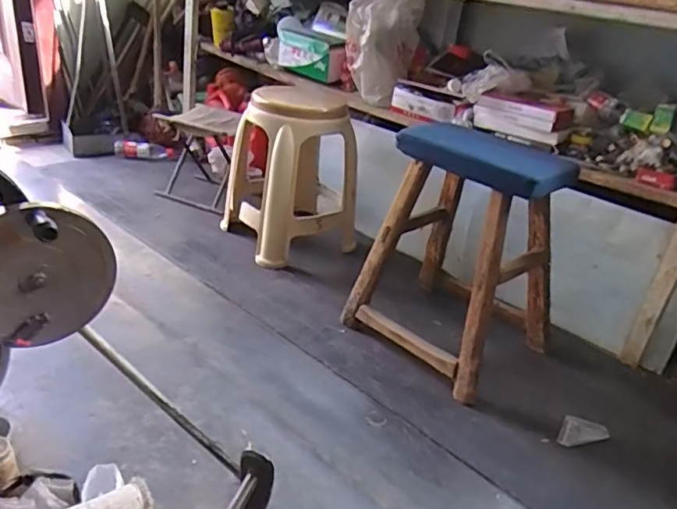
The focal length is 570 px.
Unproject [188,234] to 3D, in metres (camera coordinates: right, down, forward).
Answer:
(-0.401, -0.053, 1.516)

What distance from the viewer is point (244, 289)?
4.446ft

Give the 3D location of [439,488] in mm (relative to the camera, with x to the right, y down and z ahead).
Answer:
(165, 381, 924)

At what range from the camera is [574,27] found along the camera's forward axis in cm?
132.1

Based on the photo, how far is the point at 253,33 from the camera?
1922 mm

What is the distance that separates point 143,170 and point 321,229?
0.682 m

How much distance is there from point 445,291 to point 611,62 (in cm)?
66.0

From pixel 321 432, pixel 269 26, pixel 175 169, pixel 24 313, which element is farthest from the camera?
pixel 269 26

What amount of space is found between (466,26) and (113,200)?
3.554 ft

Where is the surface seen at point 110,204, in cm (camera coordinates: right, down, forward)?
(-63.2, -13.7, 157.1)

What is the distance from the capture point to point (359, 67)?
1509 mm

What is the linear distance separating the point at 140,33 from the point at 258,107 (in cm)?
85.8

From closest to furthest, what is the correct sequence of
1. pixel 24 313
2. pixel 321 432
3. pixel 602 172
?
pixel 24 313, pixel 321 432, pixel 602 172

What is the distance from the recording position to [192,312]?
1.210m

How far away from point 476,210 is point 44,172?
1225mm

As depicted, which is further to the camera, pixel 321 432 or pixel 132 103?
pixel 132 103

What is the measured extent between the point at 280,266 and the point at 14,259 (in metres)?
0.898

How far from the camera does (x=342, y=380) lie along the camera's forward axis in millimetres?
1127

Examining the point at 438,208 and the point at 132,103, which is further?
the point at 132,103

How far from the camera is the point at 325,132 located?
1.424m

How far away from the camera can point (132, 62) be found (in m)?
2.041

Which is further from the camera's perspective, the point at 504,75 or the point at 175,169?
the point at 175,169

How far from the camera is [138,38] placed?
80.48 inches
